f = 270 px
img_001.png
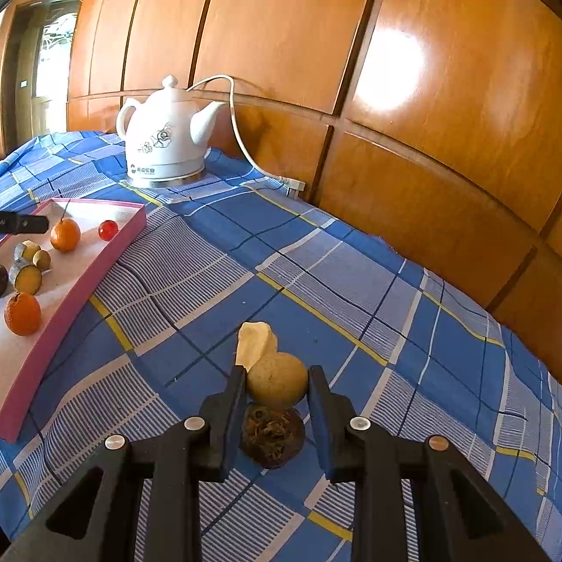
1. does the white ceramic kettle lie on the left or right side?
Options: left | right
left
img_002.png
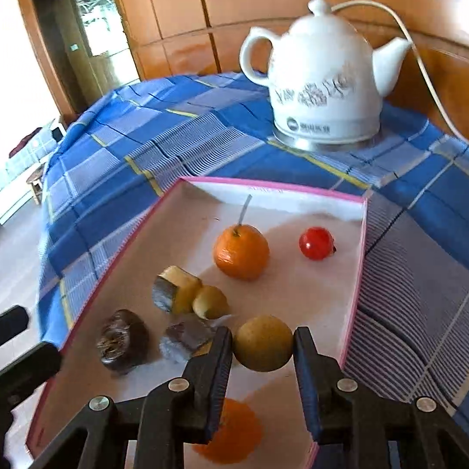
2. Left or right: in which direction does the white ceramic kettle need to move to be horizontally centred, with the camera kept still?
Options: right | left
left
